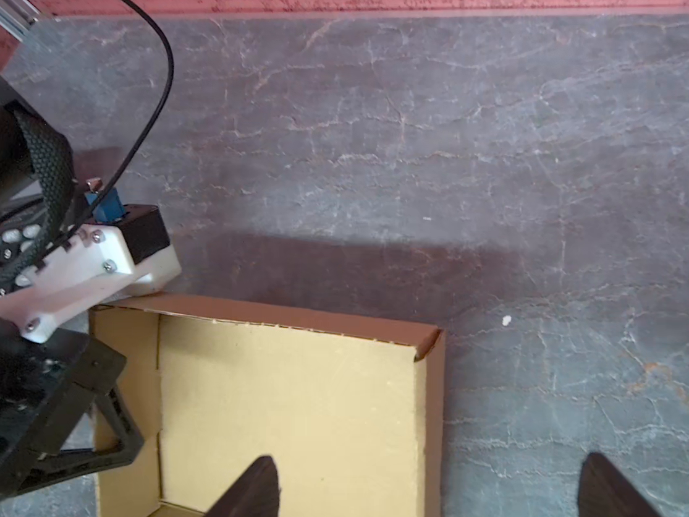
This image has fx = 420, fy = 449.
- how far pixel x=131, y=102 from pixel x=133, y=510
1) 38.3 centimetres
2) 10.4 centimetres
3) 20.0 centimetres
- 1
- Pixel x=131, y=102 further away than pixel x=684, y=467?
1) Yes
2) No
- 1
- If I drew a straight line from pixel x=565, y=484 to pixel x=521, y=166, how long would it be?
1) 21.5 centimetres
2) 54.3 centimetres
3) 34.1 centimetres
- 1
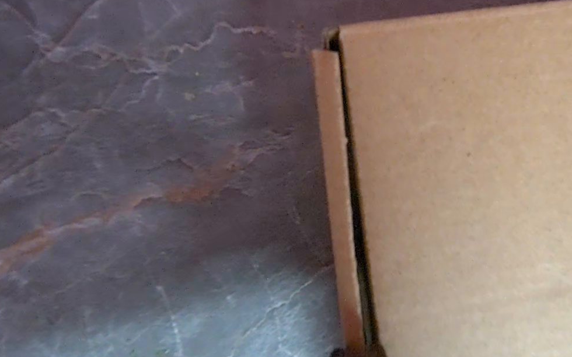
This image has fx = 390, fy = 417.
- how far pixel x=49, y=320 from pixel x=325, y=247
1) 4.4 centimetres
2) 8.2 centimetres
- 2
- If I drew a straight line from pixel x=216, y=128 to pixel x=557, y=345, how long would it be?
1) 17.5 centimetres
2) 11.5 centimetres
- 2
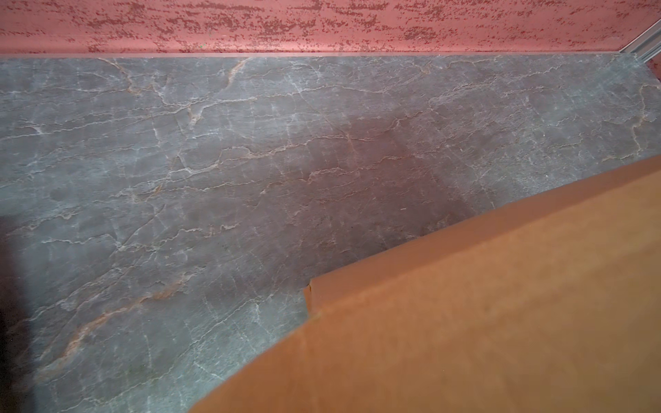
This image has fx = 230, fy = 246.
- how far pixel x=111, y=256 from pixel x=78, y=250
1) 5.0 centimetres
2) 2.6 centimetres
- 2
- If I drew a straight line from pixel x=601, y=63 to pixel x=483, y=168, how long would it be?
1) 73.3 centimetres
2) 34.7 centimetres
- 2
